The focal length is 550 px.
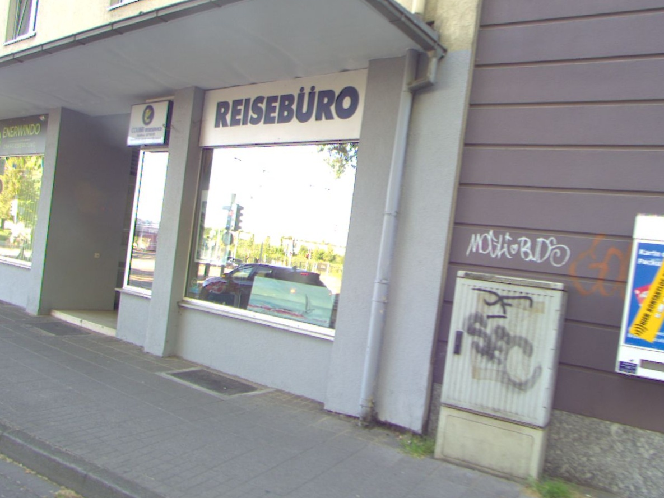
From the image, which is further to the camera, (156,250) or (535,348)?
(156,250)

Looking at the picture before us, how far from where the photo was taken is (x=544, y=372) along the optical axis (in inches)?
146

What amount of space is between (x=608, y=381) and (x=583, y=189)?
135 centimetres

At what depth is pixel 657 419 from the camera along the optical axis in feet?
11.7

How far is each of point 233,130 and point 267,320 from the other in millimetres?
2167

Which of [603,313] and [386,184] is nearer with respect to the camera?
[603,313]

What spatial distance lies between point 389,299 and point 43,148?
296 inches

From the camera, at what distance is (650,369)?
11.2 feet

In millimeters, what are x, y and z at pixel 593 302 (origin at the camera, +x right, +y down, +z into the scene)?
(1890, 374, 3887)

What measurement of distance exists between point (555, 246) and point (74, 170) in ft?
25.6

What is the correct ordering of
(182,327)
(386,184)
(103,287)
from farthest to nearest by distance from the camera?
(103,287), (182,327), (386,184)

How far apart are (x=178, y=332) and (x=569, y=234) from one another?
466 centimetres

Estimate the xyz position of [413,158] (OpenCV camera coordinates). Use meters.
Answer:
(0.70, -0.73, 4.73)

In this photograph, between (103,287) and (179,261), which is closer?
(179,261)

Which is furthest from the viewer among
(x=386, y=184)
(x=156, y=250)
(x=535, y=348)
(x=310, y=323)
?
(x=156, y=250)

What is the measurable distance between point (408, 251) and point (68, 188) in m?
6.64

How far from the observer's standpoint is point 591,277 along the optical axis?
3920 millimetres

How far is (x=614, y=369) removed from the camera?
12.3 ft

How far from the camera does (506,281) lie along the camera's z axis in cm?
389

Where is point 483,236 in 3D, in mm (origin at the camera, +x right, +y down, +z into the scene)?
(1206, -96, 4353)

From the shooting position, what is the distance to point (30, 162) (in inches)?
444

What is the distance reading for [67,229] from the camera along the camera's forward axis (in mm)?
9119

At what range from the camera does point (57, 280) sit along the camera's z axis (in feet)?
29.6
